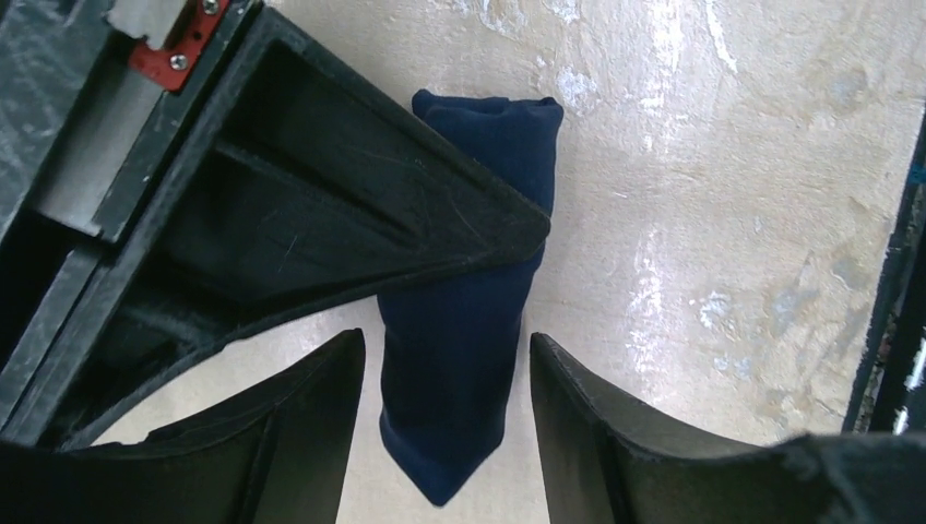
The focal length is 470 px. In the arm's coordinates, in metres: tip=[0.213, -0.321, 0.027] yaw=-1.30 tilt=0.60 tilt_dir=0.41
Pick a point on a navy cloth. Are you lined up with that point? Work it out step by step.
Navy cloth: at (451, 319)
Spot straight below the gripper: (445, 342)
Gap right in the picture ~ 0.004 m
Gap up in the picture ~ 0.013 m
Picture right, in the arm's axes = (cos(yaw), sin(yaw)) = (cos(-1.30), sin(-1.30)) = (0.267, -0.964)
Picture up, in the arm's axes = (-sin(yaw), cos(yaw)) = (0.964, 0.267)
Move = gap right * picture right + gap up * picture up = 0.004 * (0.267, -0.964) + 0.013 * (0.964, 0.267) = (0.014, 0.000) m
Goal = tip + move = (0.213, -0.321) + (0.014, 0.000) = (0.227, -0.321) m
Length of the move = sqrt(0.014**2 + 0.000**2) = 0.014 m
Lined up (within 0.02 m)? 0.014 < 0.02, so yes
